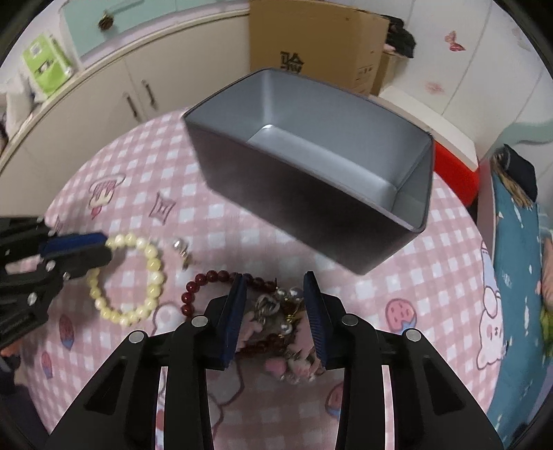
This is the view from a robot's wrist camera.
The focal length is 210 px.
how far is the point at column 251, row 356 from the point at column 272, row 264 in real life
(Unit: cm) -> 6.1
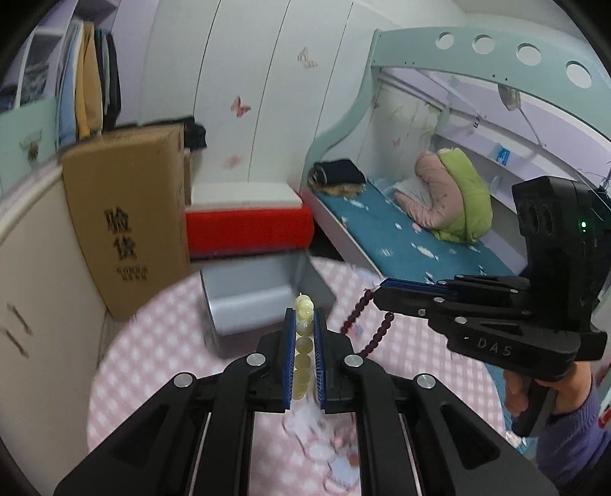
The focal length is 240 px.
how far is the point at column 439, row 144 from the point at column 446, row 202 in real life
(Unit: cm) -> 90.0
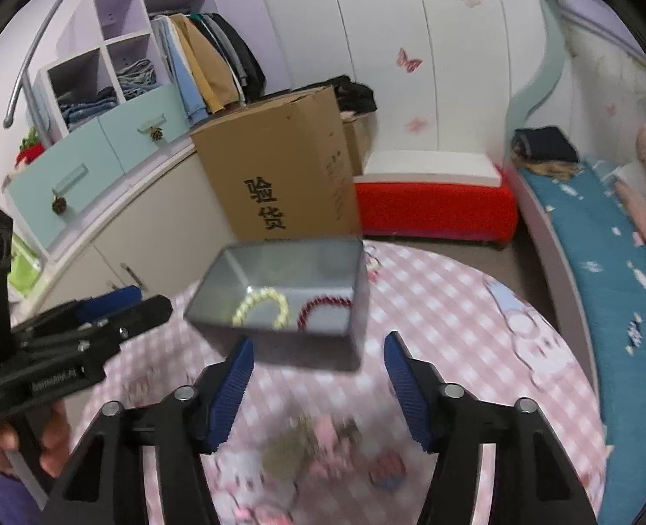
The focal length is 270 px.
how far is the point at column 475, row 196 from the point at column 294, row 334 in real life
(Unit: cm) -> 114.7
